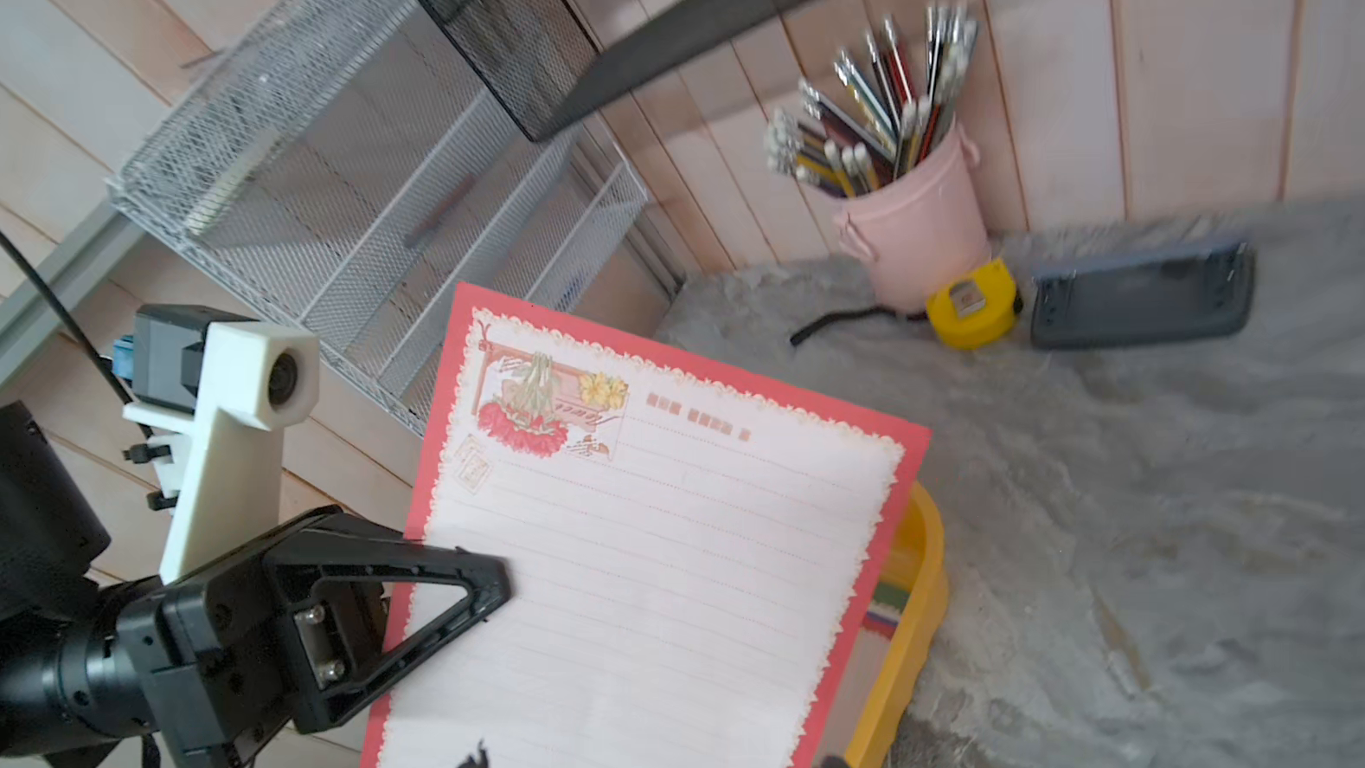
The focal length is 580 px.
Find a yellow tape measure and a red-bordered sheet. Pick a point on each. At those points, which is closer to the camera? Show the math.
Yellow tape measure: pixel (972, 306), depth: about 42.2 cm
Red-bordered sheet: pixel (683, 498), depth: about 19.3 cm
Depths: 19.3 < 42.2
Closer to the camera: red-bordered sheet
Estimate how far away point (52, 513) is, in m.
0.195
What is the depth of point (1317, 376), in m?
0.294
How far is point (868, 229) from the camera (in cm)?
43.8
